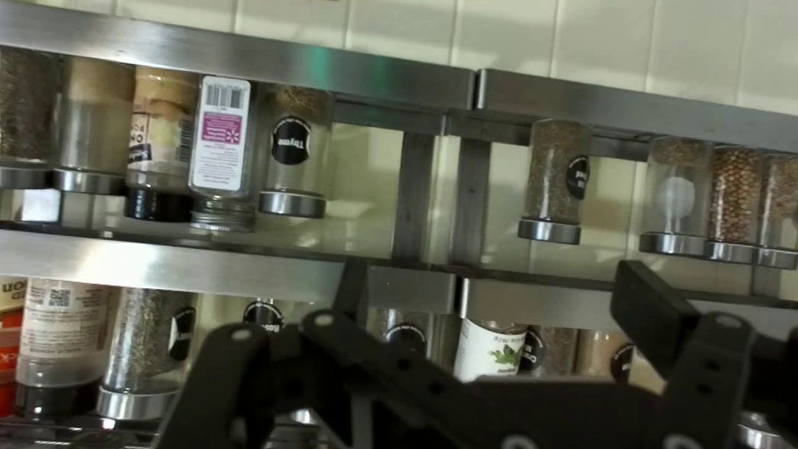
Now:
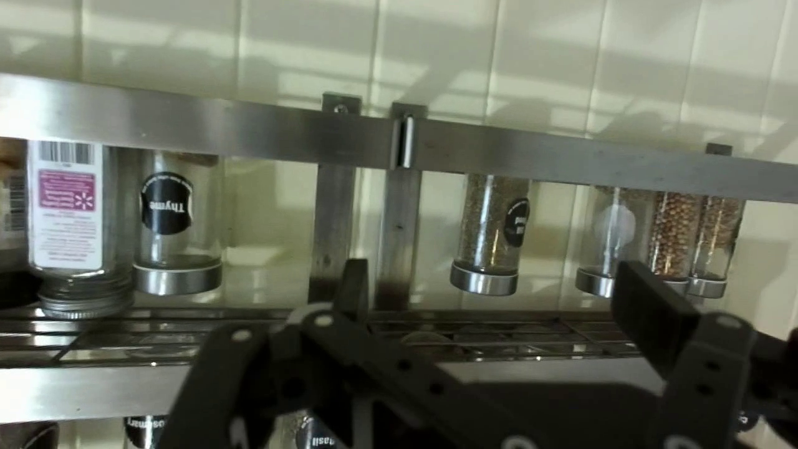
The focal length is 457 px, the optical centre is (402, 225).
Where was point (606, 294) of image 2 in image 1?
[670, 250]
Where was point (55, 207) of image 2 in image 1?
[212, 140]
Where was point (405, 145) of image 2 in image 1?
[479, 91]
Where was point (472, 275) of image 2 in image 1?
[539, 225]
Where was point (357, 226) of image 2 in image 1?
[434, 188]
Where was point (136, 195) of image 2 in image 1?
[269, 135]
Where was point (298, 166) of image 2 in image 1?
[388, 135]
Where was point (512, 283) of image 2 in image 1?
[576, 233]
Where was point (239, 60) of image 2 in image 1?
[346, 51]
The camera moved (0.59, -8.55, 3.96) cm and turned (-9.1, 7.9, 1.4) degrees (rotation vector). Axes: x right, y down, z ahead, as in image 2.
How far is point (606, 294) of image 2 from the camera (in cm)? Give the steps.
In image 1: (670, 250)
Lens distortion: small
Corrected for the turn = (670, 250) rotated by (9.1, -7.9, -1.4) degrees = (592, 172)
Disparity in y = 172 - 294 = -122 px
Pixels from centre = 172 - 225 = -53 px
Depth = (focal length * move down - pixels from centre * move ahead) / disparity = (457 * (-8.55) - (-53) * 3.96) / (-122) = (-3907.35 - (-209.88)) / (-122) = -3697.47 / (-122) = 30.3 cm
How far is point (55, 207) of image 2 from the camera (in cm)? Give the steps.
In image 1: (212, 140)
Lens distortion: small
Corrected for the turn = (212, 140) rotated by (9.1, -7.9, -1.4) degrees = (119, 59)
Disparity in y = 59 - 207 = -148 px
Pixels from centre = 59 - 225 = -166 px
Depth = (focal length * move down - pixels from centre * move ahead) / disparity = (457 * (-8.55) - (-166) * 3.96) / (-148) = (-3907.35 - (-657.36)) / (-148) = -3249.99 / (-148) = 22.0 cm
